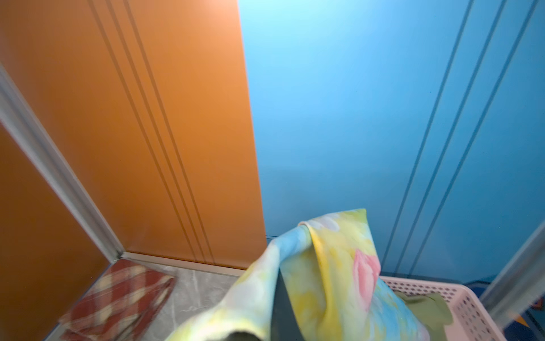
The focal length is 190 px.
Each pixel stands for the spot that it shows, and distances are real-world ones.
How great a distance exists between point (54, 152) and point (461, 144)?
0.98 m

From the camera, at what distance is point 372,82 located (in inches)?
12.49

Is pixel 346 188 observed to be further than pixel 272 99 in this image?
Yes

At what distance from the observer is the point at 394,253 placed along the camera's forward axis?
0.50 metres

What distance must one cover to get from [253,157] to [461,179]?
1.356ft

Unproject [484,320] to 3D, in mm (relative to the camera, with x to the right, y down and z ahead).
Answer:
(482, 320, 422)

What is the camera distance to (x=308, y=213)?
1.597 ft

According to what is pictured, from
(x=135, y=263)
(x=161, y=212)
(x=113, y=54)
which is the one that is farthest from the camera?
(x=135, y=263)

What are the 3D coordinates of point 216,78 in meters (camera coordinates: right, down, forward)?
(-0.095, -0.155, 0.364)

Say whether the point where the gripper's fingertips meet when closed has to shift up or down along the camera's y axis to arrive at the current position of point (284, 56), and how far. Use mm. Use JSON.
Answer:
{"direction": "up", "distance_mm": 222}

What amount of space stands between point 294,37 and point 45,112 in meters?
0.65

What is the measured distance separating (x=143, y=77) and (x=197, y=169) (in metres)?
0.21

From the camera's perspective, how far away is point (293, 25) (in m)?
0.30

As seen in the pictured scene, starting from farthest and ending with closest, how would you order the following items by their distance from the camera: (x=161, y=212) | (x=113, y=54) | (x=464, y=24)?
(x=161, y=212), (x=113, y=54), (x=464, y=24)

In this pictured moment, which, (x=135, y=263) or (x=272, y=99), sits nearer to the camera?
(x=272, y=99)

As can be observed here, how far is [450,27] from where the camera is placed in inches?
10.47

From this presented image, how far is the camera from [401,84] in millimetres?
311

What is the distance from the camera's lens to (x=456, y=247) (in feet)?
1.47

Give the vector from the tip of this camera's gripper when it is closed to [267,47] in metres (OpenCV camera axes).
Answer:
(0.003, -0.235, 0.227)

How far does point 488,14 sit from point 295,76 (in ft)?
0.85

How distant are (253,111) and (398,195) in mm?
351

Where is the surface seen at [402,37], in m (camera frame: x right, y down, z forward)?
(0.201, -0.176, 0.281)

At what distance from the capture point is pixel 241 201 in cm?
51.1

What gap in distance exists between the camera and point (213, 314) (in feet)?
0.22

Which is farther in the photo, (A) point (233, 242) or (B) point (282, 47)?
(A) point (233, 242)

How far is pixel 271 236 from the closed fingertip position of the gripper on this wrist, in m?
0.48

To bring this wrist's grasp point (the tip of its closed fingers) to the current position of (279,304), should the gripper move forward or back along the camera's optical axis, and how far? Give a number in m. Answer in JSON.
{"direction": "back", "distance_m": 0.026}
